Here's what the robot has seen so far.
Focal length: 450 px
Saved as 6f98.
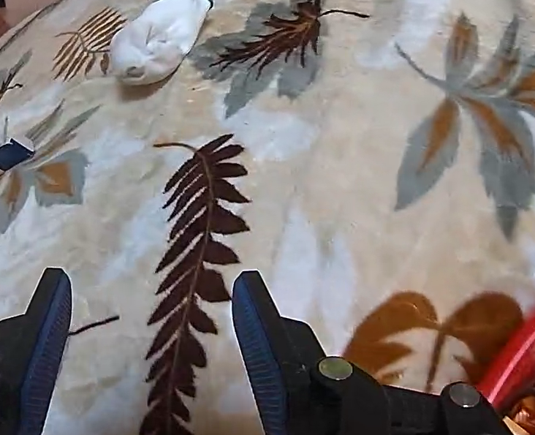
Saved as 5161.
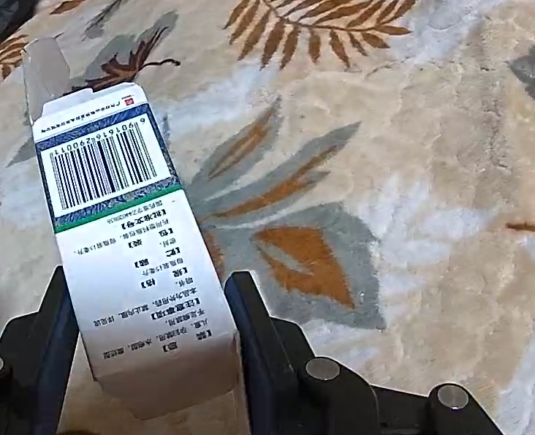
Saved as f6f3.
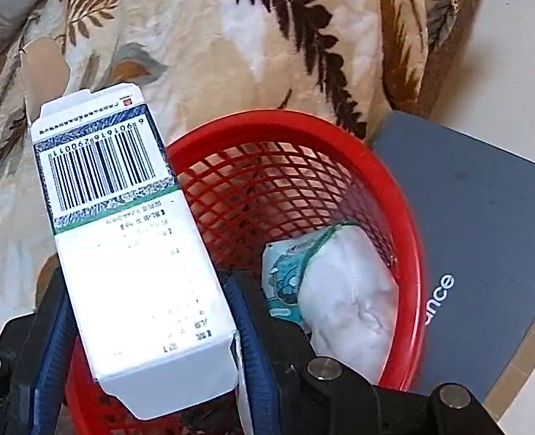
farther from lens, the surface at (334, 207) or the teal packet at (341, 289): The surface at (334, 207).
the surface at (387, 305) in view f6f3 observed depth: 9 inches.
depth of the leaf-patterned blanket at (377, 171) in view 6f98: 10 inches.
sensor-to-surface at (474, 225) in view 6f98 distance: 9 inches.
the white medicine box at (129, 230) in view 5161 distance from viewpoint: 4 inches.
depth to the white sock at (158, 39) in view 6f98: 13 inches.
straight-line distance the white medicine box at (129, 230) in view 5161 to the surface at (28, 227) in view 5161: 7 inches.
